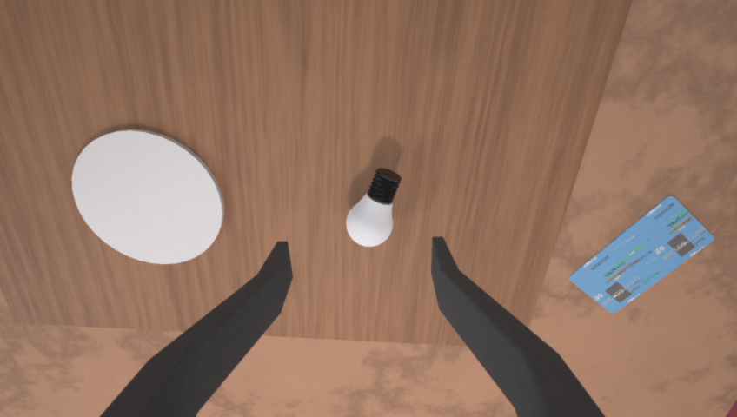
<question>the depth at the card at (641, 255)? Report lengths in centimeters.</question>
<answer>27.5 centimeters</answer>
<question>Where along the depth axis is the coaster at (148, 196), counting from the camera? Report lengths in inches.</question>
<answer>9.9 inches</answer>
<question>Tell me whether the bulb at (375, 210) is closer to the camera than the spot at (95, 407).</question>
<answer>yes</answer>
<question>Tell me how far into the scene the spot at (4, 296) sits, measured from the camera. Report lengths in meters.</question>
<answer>0.292 meters</answer>
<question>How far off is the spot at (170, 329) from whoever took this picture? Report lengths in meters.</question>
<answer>0.305 meters</answer>
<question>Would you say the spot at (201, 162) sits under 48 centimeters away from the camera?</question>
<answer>yes</answer>
